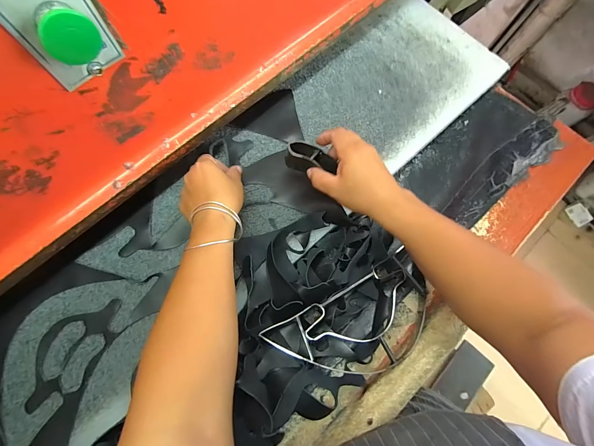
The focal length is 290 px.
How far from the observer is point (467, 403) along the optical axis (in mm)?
1179

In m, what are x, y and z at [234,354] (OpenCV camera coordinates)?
(-0.065, 0.137, 0.305)

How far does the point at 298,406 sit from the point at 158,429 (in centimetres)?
20.7

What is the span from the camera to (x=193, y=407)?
242 millimetres

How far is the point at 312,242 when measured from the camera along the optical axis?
17.10 inches

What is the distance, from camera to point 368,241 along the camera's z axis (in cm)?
44.7

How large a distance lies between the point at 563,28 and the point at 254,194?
6.243 ft

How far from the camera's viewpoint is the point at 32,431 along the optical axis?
1.148 ft

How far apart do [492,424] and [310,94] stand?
19.11 inches

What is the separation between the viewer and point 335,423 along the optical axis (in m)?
0.378

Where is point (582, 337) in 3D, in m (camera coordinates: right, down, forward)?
(0.263, 0.106, 0.271)

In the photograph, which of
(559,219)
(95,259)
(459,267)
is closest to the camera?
(459,267)

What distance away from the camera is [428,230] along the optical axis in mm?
326

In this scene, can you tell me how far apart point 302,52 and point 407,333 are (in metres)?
0.444

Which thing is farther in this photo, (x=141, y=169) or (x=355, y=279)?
(x=355, y=279)

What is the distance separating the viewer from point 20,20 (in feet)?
0.678

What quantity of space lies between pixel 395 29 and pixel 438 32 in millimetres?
82

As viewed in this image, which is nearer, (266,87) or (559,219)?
(266,87)

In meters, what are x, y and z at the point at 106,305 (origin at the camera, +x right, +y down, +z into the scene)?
(-0.258, 0.112, 0.397)

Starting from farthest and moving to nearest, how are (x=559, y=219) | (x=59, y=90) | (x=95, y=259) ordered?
(x=559, y=219) → (x=95, y=259) → (x=59, y=90)

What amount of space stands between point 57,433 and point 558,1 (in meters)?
2.090

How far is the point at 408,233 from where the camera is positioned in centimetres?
33.5

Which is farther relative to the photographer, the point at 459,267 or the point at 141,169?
the point at 141,169
